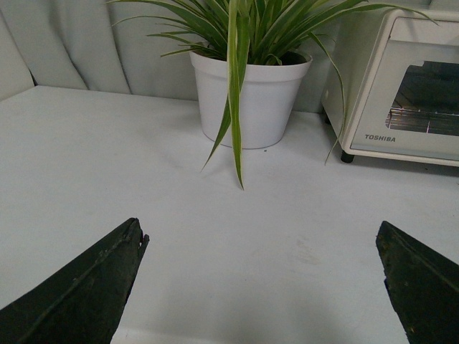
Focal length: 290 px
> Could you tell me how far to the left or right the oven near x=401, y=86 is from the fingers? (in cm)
Right by 19.7 cm.
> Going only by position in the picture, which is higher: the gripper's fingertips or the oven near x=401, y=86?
The oven near x=401, y=86.
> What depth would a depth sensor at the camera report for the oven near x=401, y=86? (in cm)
33.8 cm.
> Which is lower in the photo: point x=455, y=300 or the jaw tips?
Point x=455, y=300.
